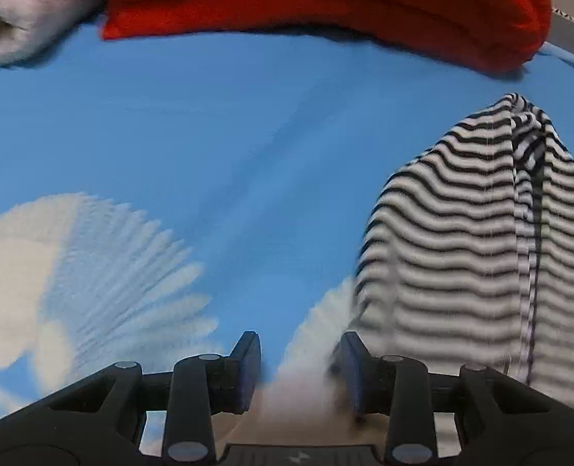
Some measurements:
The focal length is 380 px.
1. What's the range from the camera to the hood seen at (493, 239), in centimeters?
About 25.6 centimeters from the camera.
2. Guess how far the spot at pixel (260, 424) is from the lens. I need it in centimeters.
Roughly 19.6 centimeters.
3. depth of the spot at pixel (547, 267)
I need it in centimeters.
Somewhere near 25.0 centimeters.
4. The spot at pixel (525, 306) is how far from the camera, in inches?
I'd say 9.0 inches.
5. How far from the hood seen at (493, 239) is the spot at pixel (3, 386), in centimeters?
It comes to 36.3 centimeters.
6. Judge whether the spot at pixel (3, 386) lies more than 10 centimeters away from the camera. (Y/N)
Y
